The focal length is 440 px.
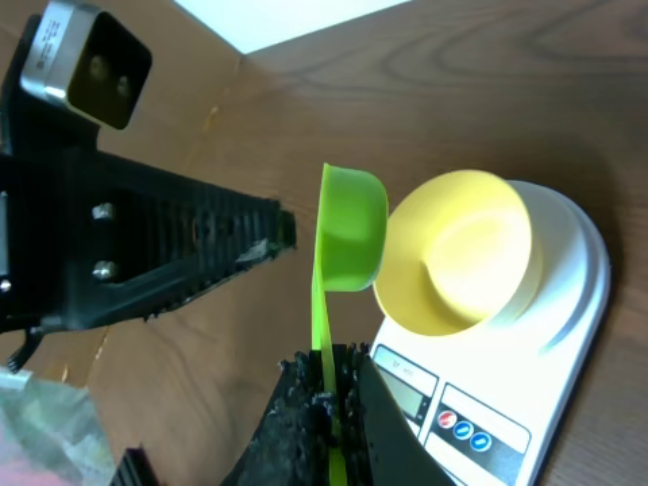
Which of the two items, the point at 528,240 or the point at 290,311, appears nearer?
the point at 528,240

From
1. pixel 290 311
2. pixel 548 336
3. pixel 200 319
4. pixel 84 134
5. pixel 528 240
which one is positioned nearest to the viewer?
pixel 84 134

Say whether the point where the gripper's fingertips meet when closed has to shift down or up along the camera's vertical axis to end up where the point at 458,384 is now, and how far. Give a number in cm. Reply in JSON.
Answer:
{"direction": "down", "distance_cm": 6.7}

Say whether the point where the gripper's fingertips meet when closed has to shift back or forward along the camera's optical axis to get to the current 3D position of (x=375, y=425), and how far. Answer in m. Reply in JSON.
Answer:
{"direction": "back", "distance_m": 0.030}

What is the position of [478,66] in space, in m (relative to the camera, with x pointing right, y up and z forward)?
(0.161, 0.183, 0.455)

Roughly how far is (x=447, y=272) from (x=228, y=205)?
0.22m

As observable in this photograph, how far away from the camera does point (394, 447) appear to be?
0.06 metres

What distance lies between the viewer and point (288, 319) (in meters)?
0.52

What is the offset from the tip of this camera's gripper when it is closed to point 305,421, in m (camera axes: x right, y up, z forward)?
(-0.001, 0.005, -0.023)

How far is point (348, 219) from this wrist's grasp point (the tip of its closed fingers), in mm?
71

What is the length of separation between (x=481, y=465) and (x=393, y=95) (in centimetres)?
41.5

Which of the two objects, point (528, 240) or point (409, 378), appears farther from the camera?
point (409, 378)

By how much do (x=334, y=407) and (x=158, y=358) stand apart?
0.72 meters

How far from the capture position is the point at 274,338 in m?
0.53

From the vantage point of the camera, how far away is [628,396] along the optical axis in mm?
263

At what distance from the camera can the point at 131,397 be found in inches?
29.40

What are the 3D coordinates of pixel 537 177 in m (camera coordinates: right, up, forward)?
(0.175, 0.054, 0.360)

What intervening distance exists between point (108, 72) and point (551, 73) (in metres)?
0.37

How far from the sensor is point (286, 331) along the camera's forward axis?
1.688ft

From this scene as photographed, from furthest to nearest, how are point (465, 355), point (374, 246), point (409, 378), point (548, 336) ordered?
point (409, 378)
point (465, 355)
point (548, 336)
point (374, 246)

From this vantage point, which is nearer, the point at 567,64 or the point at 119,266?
the point at 119,266

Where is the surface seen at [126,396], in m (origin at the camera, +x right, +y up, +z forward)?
(-0.348, -0.270, 0.763)

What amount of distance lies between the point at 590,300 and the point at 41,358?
99.8cm

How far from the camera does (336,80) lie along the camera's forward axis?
652mm

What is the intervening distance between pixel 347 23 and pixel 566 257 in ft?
1.85

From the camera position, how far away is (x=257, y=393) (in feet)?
1.68

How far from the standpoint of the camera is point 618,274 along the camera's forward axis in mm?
291
